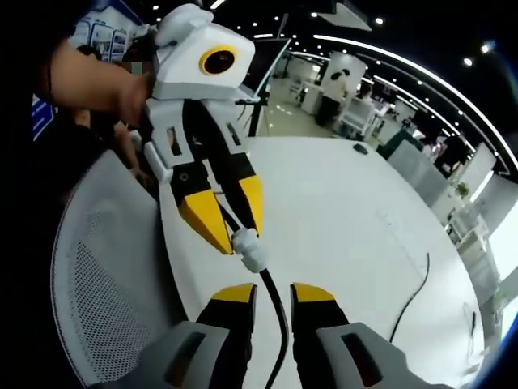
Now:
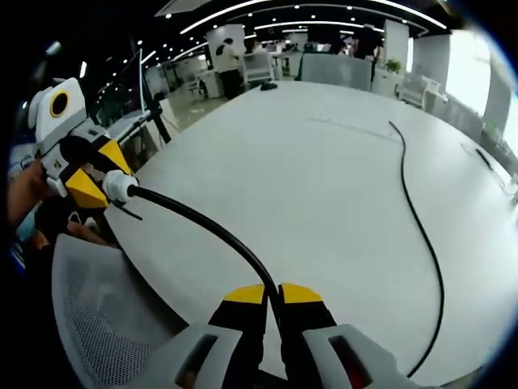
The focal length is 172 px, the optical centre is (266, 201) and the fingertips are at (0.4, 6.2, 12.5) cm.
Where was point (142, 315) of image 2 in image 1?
[152, 298]
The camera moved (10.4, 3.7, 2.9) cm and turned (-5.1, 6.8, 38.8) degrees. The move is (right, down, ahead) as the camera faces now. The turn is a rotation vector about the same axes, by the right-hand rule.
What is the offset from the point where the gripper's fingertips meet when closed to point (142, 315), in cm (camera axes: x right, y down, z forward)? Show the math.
Match in image 1: (152, 298)
Lens distortion: too large to triangulate
Estimated depth ≈ 16.6 cm
Right of the camera ≈ -19.0 cm
Down from the camera ≈ 17.6 cm
Offset = (right, down, depth) - fingertips = (-19.0, 17.6, 16.6) - (0.4, 6.2, 12.5) = (-19.4, 11.4, 4.1) cm
Between the fingers? no
